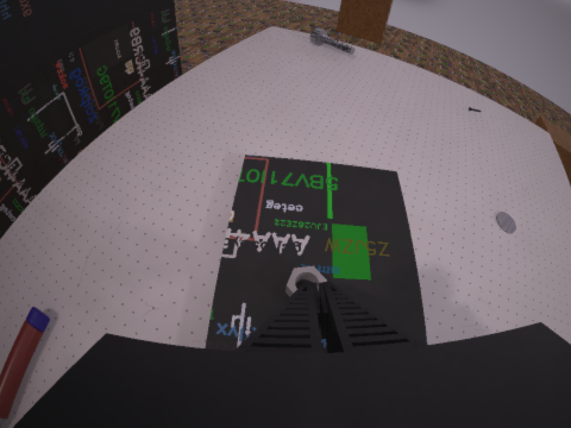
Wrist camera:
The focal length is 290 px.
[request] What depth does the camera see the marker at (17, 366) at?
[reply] 10.9 centimetres
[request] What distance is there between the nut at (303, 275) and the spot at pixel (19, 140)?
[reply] 50.7 centimetres
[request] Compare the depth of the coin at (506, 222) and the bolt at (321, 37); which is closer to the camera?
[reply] The coin
